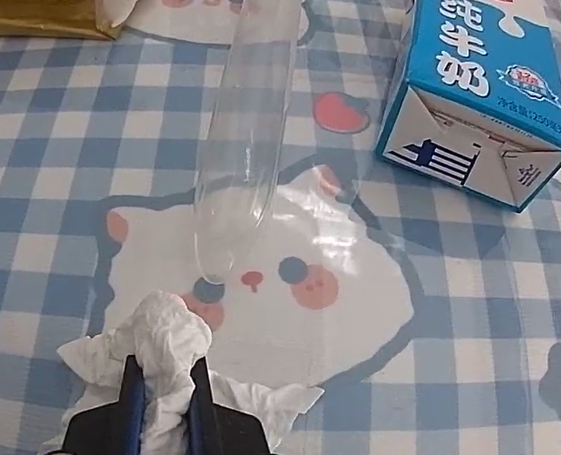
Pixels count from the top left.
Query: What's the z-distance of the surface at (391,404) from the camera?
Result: Around 14.0 cm.
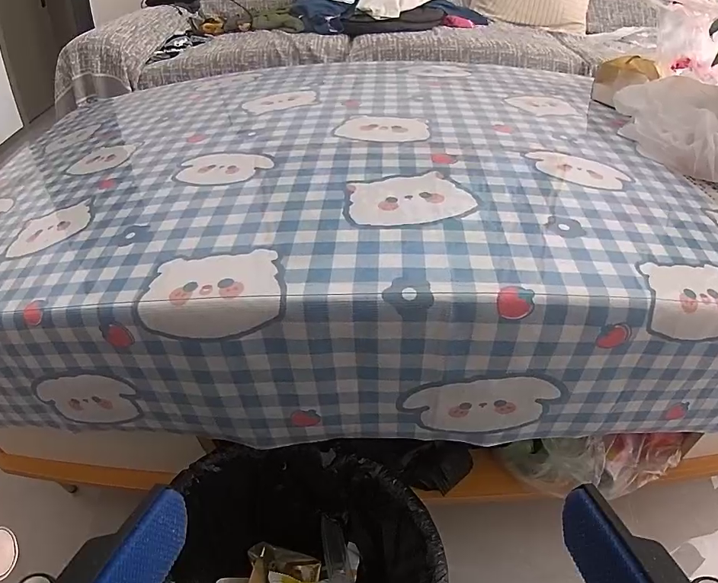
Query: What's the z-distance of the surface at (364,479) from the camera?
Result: Around 40.1 cm.
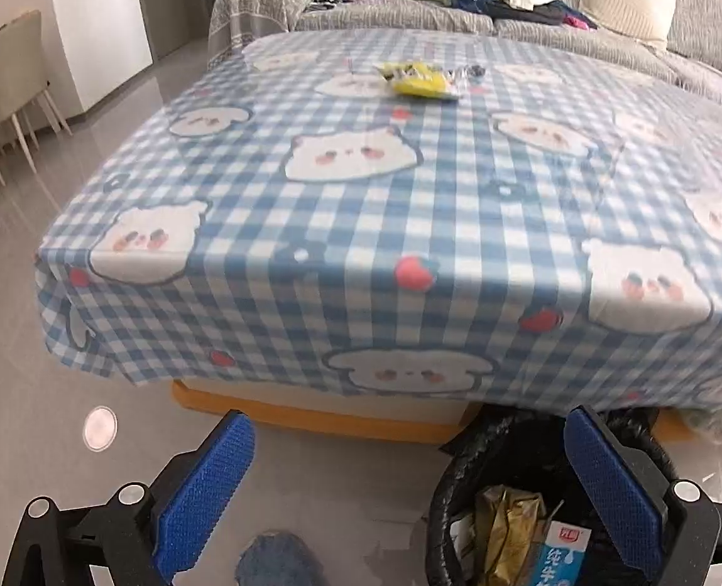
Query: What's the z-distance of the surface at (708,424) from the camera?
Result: Around 34.6 cm.
